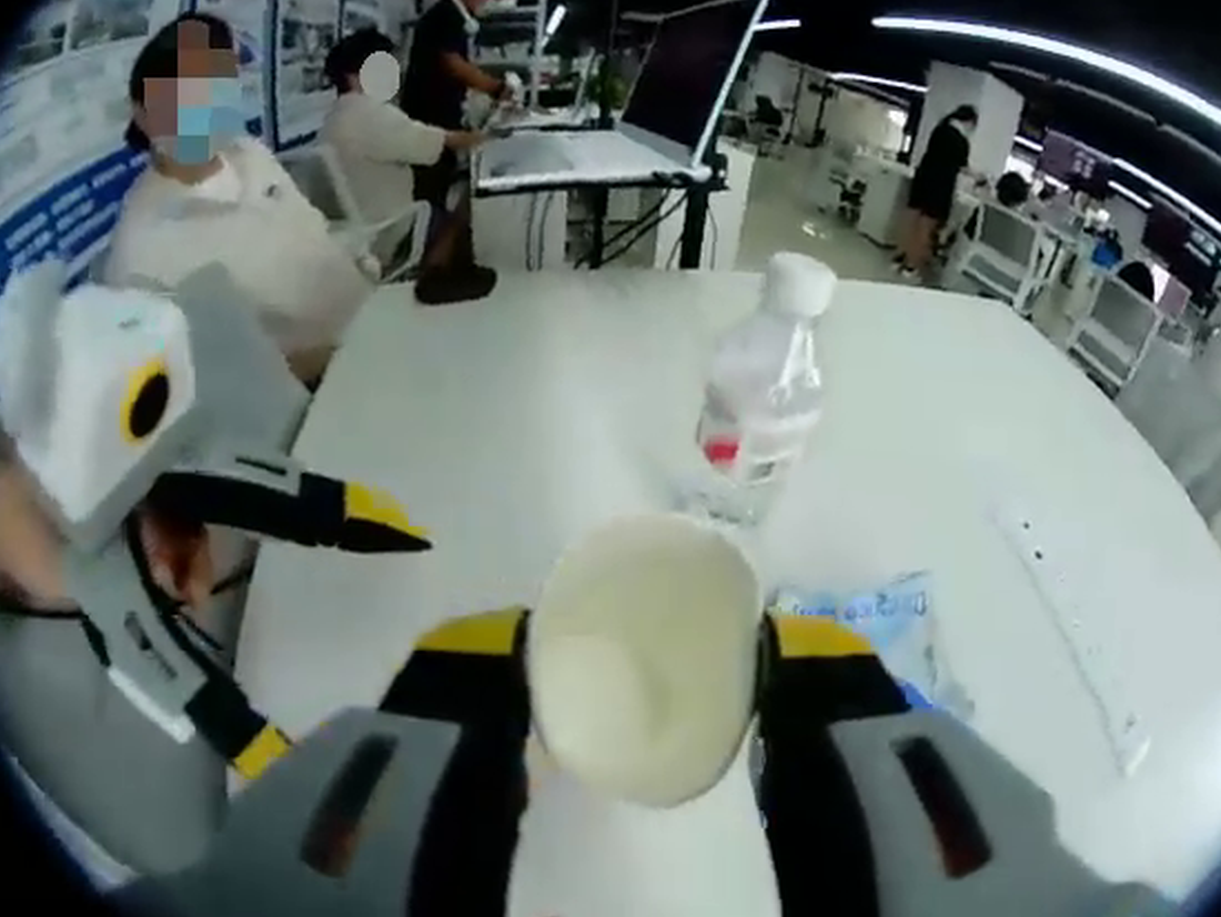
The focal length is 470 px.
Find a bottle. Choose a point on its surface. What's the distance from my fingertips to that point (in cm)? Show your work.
Where the fingertips would meet: at (680, 599), depth: about 12.8 cm
Bottle: at (762, 389), depth: about 21.1 cm
Ahead = object depth - fingertip depth = 21.1 - 12.8 = 8.3 cm
Right of the fingertips: about 4.5 cm
Down from the fingertips: about -6.4 cm
Straight-line distance = sqrt(ahead^2 + right^2 + down^2) = sqrt(8.3^2 + 4.5^2 + (-6.4)^2) = 11.4 cm
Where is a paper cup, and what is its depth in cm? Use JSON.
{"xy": [644, 622], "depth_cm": 11.0}
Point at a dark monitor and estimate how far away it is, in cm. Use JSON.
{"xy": [698, 47], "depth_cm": 46.8}
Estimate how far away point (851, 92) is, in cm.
399.4
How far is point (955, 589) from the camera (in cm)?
26.2
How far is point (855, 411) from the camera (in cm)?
41.0
